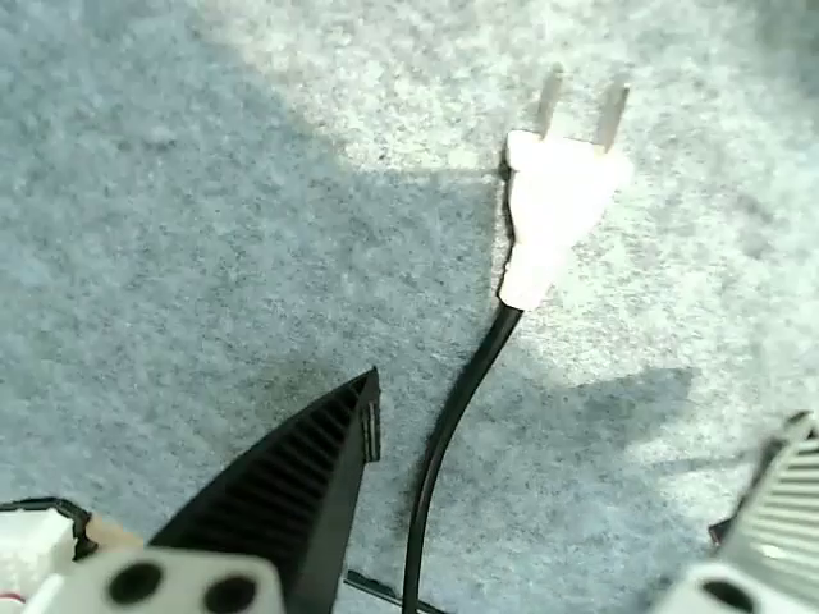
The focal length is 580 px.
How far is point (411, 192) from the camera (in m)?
0.130
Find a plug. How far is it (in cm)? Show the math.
Pixel: (564, 179)
Edge pixels: (509, 187), (613, 191)
Size in pixels = sqrt((613 - 509)^2 + (191 - 187)^2) = 104 px
Physical size ≈ 2.2 cm
Depth = focal length * physical size / size in pixels = 580 * 2.2 / 104 = 12.3 cm
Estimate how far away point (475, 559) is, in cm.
20.5
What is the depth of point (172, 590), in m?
0.068
